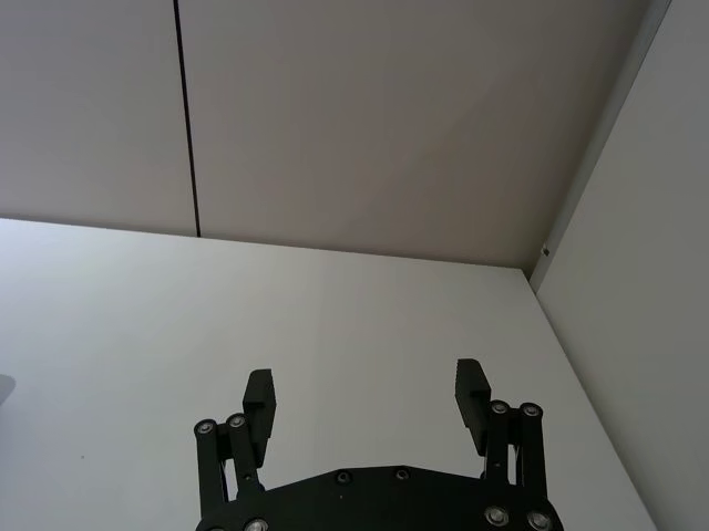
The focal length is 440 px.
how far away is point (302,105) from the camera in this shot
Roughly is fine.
45 cm
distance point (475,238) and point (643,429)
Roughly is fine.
27 cm
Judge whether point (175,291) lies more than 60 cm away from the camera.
no
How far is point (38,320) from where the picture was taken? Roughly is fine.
41 cm
